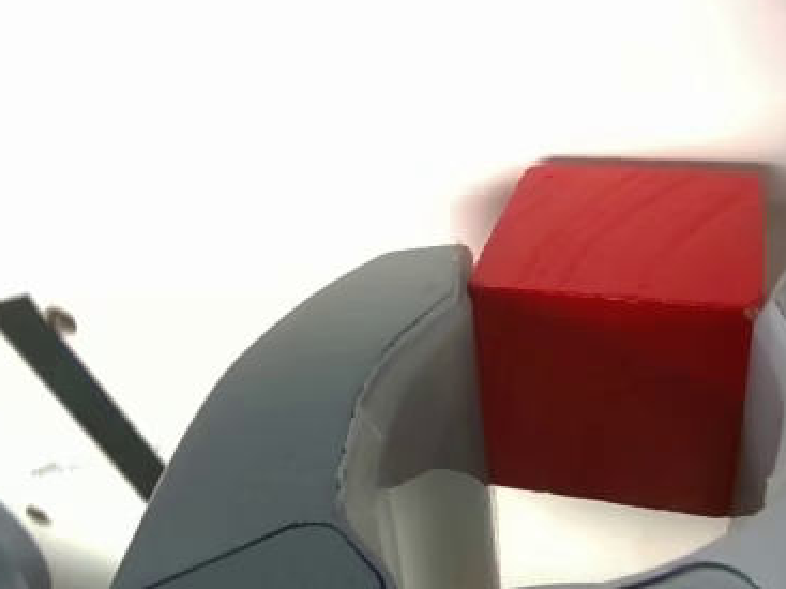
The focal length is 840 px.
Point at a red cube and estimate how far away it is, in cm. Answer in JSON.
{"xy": [620, 273], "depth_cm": 11.7}
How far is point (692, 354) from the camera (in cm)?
11.3
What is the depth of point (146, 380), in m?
0.221
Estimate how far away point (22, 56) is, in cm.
16.9
